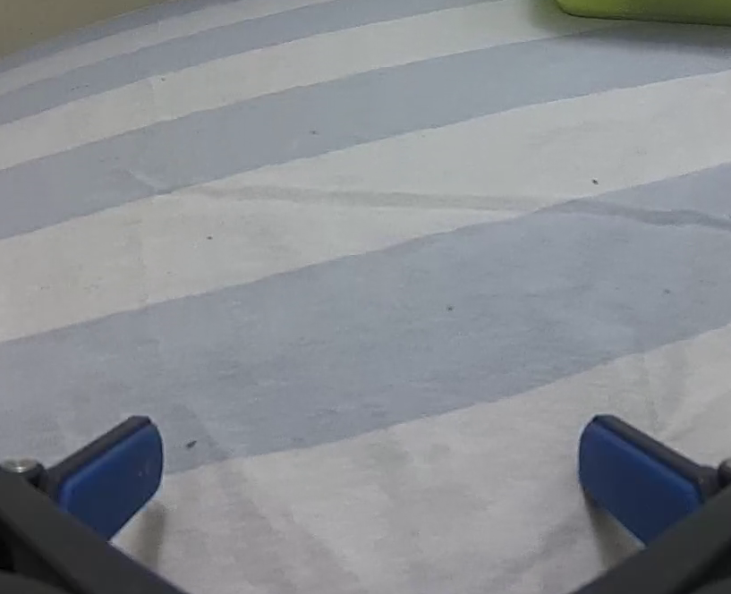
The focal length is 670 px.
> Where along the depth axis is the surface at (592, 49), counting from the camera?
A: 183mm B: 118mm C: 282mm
C
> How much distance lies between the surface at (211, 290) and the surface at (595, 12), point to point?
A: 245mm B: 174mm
A
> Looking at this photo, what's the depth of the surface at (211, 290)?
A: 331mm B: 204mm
B
